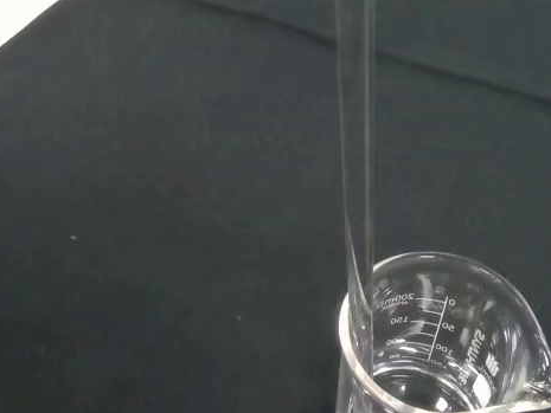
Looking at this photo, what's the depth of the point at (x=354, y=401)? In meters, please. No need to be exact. about 0.26 m
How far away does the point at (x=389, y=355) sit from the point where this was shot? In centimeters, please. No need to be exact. about 31 cm
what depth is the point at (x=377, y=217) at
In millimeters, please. about 410 mm
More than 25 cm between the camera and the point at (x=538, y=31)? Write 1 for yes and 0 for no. 1
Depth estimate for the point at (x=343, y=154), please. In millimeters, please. about 434 mm
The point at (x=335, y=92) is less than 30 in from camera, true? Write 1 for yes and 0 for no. 1
